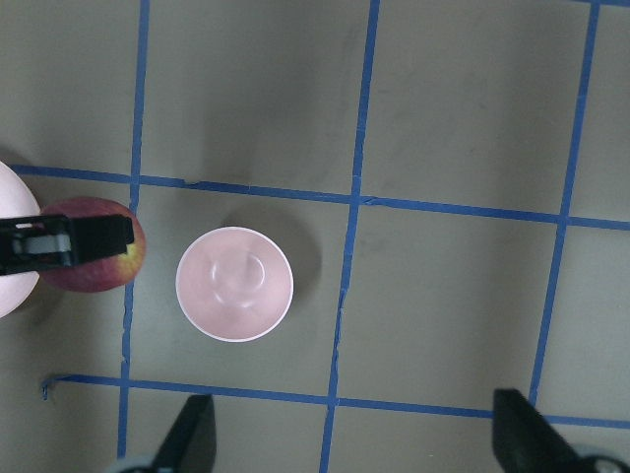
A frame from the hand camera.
The range from the camera to the spot at x=527, y=457 is 0.123 m.
Seen from the camera, the spot at x=227, y=302 lies at a depth of 0.521 m.
Along the camera's viewing axis, the spot at x=86, y=306 is 0.523 m out.
The spot at x=359, y=333 lies at a distance from the spot at x=86, y=306 of about 0.316 m.
The distance between the lens and the spot at x=511, y=113 is 0.497 m.
The z-distance from the camera to the spot at x=462, y=329 is 0.528 m.
